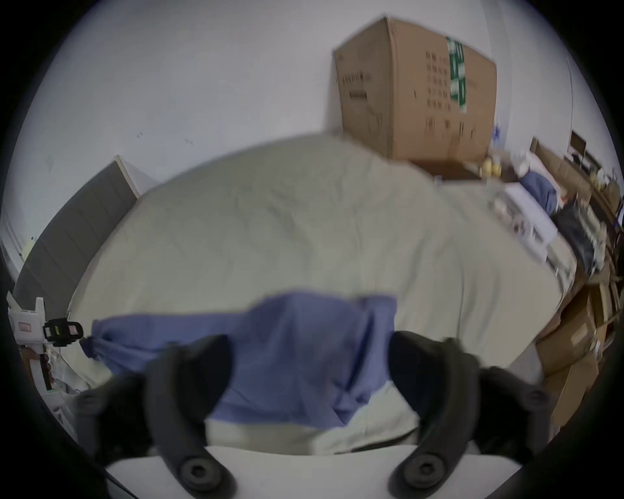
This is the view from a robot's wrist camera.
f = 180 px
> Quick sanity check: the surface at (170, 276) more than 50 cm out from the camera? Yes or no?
No
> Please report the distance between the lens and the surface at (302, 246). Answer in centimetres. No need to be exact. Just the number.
32
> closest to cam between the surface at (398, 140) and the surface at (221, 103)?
surface at (398, 140)
